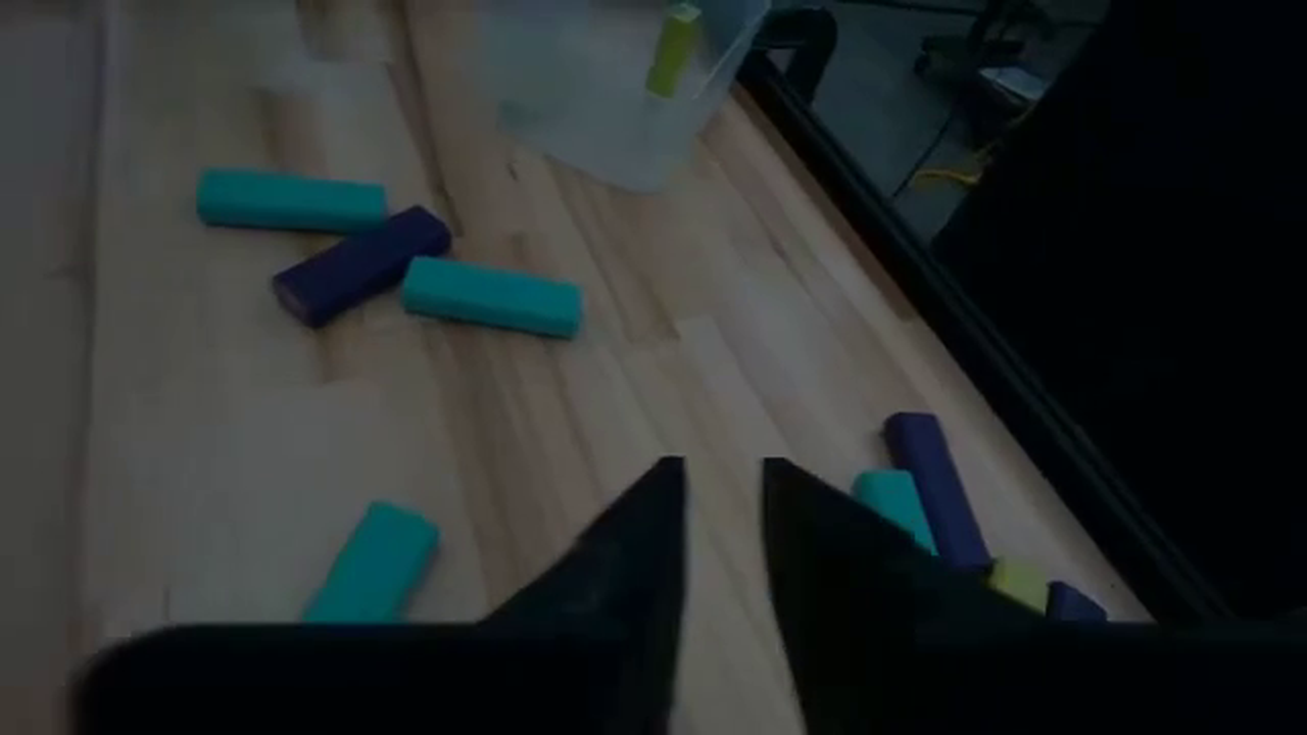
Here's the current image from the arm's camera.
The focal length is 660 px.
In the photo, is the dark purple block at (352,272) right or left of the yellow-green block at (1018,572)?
left
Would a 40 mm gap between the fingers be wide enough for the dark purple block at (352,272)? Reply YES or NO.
YES
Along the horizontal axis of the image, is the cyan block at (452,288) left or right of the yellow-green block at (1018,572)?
left
